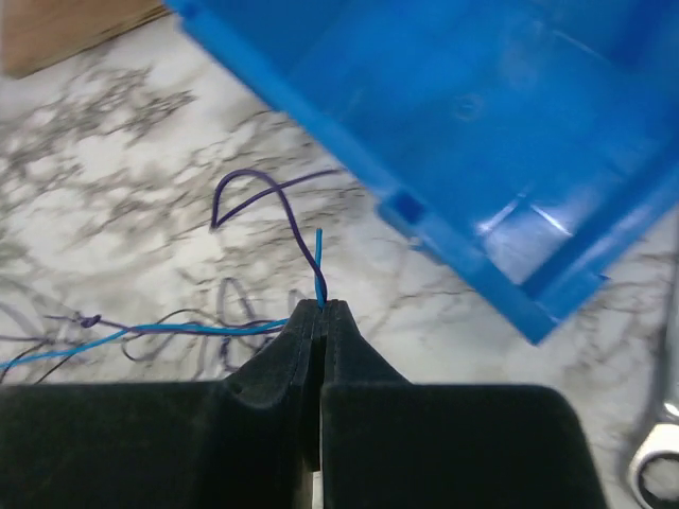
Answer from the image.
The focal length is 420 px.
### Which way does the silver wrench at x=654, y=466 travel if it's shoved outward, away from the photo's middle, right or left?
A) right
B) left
A

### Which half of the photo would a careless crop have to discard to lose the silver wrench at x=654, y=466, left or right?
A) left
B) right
B

